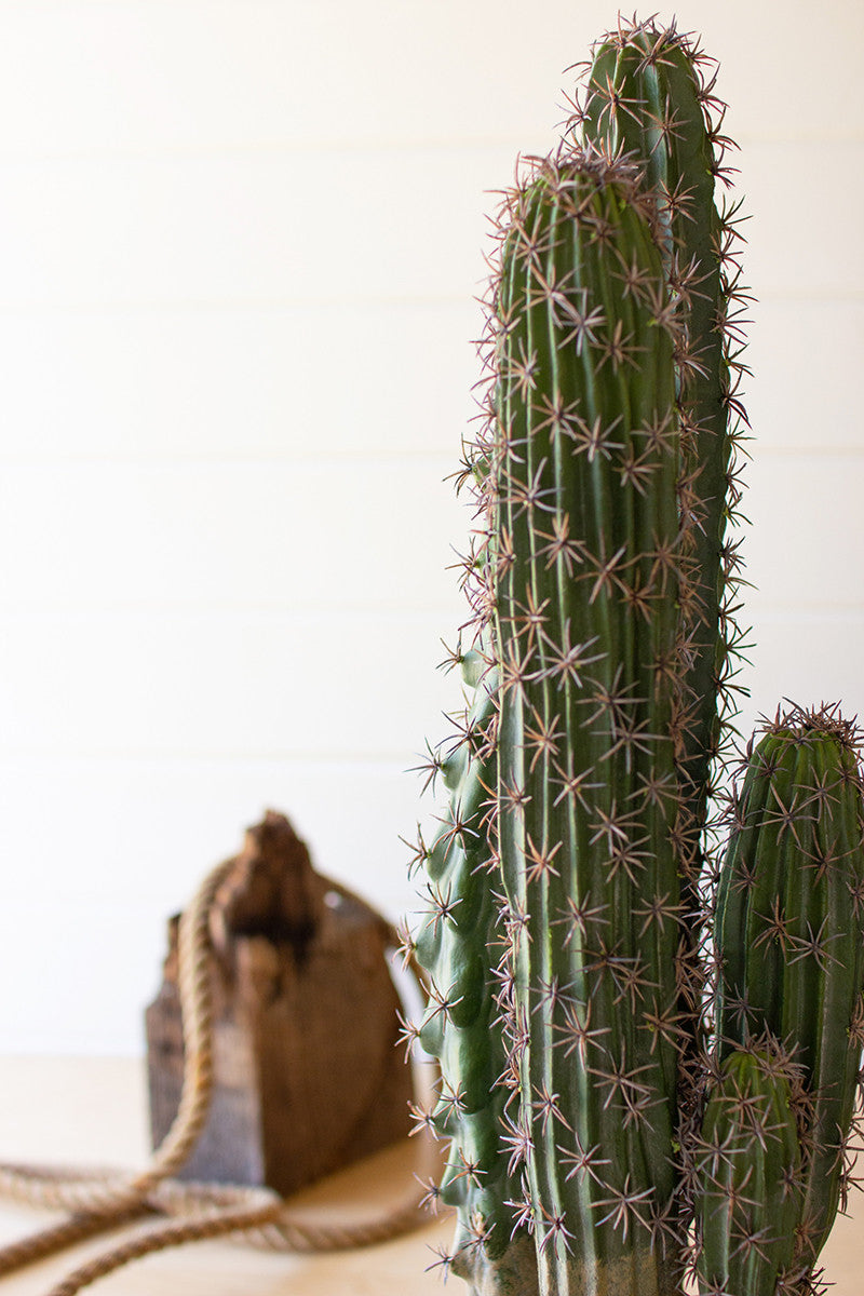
Along whichever side is longest, how long is the rustic wooden block?
=> 21.9cm
How wide should I open the fingers to get around the rustic wooden block?
=> 14.7cm
please estimate depth for the rustic wooden block
=> 108.5cm
